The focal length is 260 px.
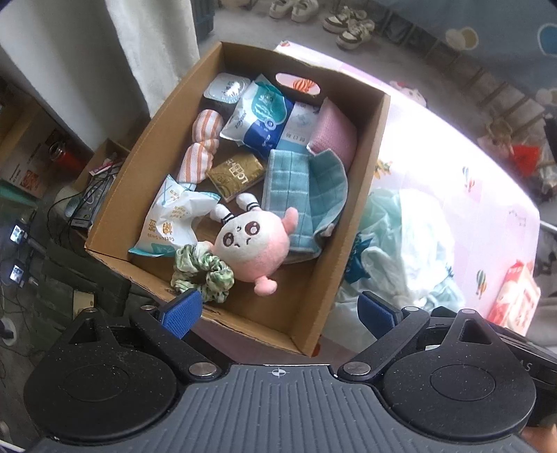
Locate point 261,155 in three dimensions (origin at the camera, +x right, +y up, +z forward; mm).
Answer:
(-28, 115, 374)

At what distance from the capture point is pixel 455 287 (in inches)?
10.16

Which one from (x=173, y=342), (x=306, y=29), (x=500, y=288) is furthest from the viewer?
(x=306, y=29)

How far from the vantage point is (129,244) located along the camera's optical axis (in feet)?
1.079

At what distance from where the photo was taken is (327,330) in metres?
0.292

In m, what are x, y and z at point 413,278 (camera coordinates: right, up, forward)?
(0.133, -0.045, 0.237)

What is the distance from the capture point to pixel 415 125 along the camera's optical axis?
0.438m

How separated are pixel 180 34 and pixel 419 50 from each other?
122.8cm

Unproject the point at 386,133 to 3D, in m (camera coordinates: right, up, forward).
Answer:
(0.193, 0.181, 0.426)

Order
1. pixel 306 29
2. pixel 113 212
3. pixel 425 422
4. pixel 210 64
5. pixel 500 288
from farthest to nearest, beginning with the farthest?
pixel 306 29, pixel 500 288, pixel 210 64, pixel 113 212, pixel 425 422

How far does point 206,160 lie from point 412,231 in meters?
0.288

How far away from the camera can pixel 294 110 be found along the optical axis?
15.82 inches

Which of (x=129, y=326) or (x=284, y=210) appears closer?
(x=129, y=326)

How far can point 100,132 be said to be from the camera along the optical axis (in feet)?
2.179

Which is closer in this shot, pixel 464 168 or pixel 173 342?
pixel 173 342

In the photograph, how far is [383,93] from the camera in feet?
1.053

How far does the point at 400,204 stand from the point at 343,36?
3.664ft

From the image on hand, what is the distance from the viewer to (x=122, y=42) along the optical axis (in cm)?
39.6

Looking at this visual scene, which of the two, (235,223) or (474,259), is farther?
(474,259)

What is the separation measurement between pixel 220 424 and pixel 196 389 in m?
0.013

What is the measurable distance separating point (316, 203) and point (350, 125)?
141mm

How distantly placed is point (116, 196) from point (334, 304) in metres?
0.284

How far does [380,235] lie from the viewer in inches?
10.87
